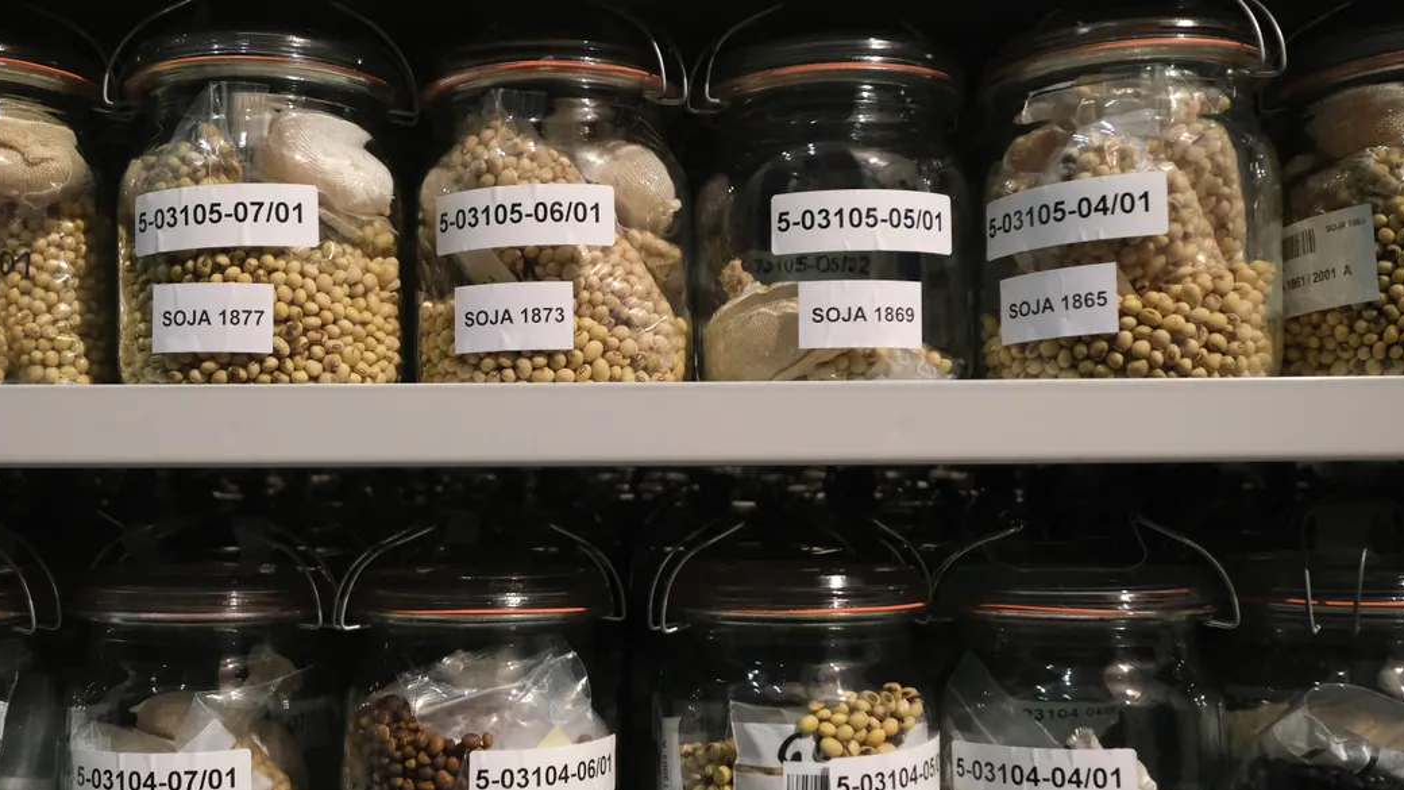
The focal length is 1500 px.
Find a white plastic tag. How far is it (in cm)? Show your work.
Position in the image: (1045, 777)
Endpoints: (951, 771), (1138, 783)
Size in the image = √((1138 − 951)² + (783 − 771)²) = 187 px
Actual size ≈ 7.1 cm
Distance = focal length × actual size / size in the image = 1500 × 7.1 / 187 = 57.0 cm
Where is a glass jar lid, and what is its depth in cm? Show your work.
Position in the image: (263, 61)
Endpoints: (131, 57), (407, 73)
Size in the image = √((407 − 131)² + (73 − 57)²) = 276 px
Actual size ≈ 10.8 cm
Distance = focal length × actual size / size in the image = 1500 × 10.8 / 276 = 58.7 cm
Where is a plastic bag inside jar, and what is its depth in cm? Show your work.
Position in the image: (1160, 272)
Endpoints: (1107, 80), (1179, 376)
Size in the image = √((1179 − 1107)² + (376 − 80)²) = 305 px
Actual size ≈ 11.2 cm
Distance = focal length × actual size / size in the image = 1500 × 11.2 / 305 = 55.1 cm
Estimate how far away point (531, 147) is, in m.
0.577
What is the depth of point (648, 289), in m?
0.578
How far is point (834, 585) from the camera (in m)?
0.591
